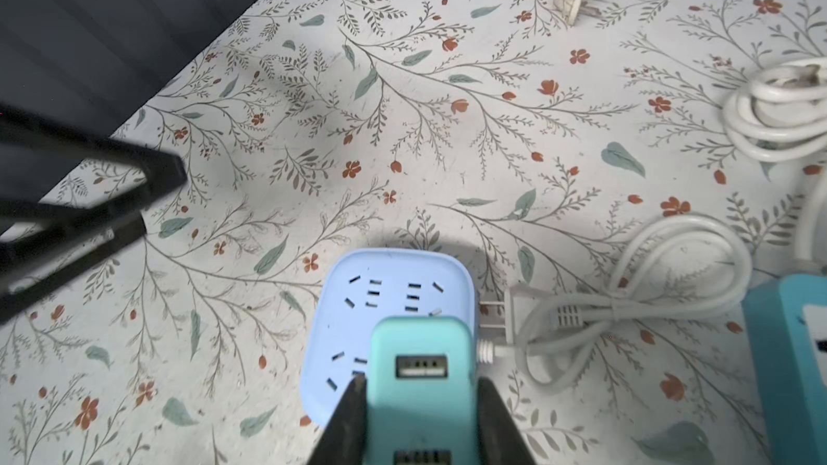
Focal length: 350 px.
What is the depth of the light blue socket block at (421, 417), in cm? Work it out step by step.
Actual size ~ 2.4 cm
Edges: (367, 417), (476, 417)
Size in pixels = 476 - 367 = 109 px
Depth = focal length * actual size / size in pixels = 350 * 2.4 / 109 = 7.7 cm
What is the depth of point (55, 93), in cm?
37.3
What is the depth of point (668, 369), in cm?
19.0
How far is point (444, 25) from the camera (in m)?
0.353
